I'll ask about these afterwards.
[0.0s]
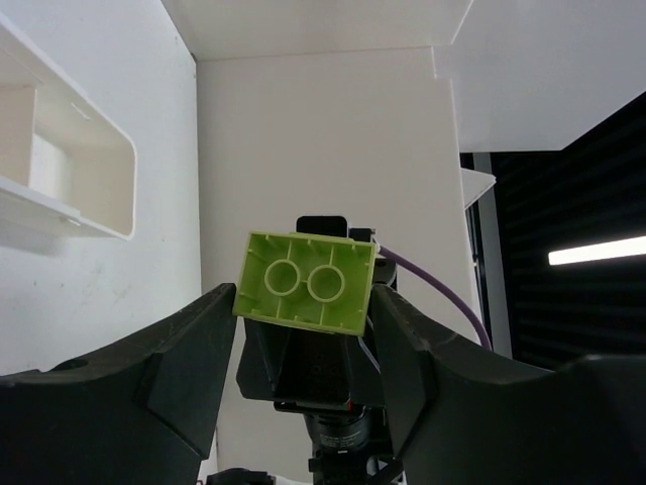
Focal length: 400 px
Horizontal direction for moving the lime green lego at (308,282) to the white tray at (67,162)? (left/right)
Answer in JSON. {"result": "left"}
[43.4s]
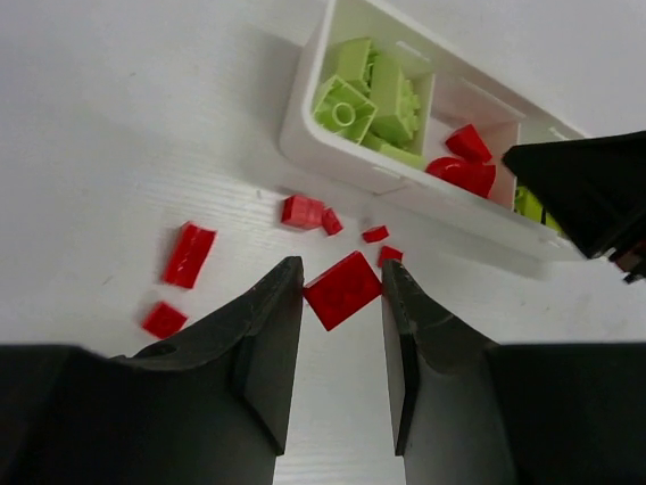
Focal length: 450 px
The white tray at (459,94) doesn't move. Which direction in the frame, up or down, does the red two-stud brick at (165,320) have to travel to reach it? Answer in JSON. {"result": "up"}
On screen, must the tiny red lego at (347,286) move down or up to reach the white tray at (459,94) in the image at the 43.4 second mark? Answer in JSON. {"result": "up"}
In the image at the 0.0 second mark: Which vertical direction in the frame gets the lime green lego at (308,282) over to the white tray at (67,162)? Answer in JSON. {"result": "up"}
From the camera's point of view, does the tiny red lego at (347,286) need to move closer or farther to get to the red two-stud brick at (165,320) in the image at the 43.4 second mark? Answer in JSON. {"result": "farther"}
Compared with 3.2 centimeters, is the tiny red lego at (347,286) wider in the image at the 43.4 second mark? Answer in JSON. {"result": false}
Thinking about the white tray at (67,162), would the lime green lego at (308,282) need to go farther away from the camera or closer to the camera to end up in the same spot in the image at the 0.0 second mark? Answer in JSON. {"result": "farther"}
